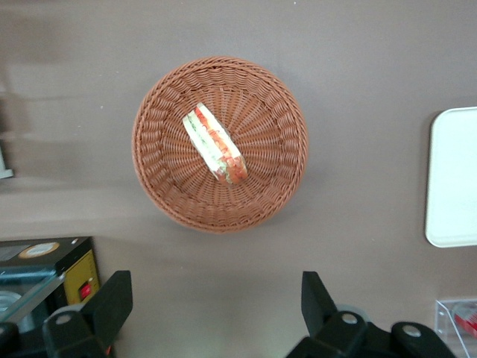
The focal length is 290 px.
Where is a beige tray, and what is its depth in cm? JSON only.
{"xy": [455, 179], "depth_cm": 54.0}
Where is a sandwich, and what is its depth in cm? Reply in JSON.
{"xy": [215, 145], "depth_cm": 42.7}
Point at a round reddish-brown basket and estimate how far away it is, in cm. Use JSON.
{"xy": [160, 194], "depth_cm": 50.6}
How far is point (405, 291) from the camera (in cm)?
59.4
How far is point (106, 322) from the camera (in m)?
0.121
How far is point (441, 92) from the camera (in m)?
0.509
